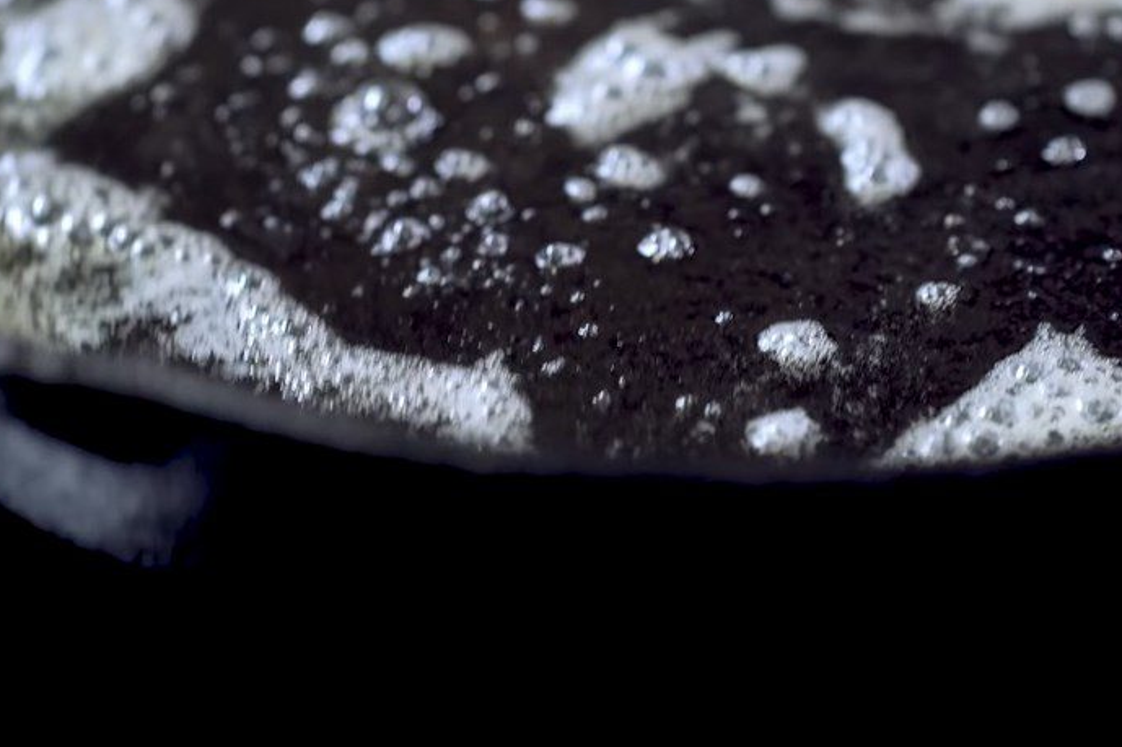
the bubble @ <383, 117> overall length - 0.7 inches
